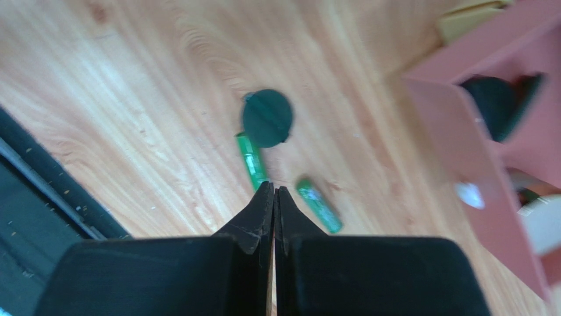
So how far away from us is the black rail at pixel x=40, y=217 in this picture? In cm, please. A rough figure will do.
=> 27 cm
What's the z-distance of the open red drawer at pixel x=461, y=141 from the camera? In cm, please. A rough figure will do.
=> 17 cm
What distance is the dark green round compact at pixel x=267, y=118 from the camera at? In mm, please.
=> 266 mm
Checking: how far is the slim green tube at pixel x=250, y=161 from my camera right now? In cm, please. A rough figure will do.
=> 27 cm
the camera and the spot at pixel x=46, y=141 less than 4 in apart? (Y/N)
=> N
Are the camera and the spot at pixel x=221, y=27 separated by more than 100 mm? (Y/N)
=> Y
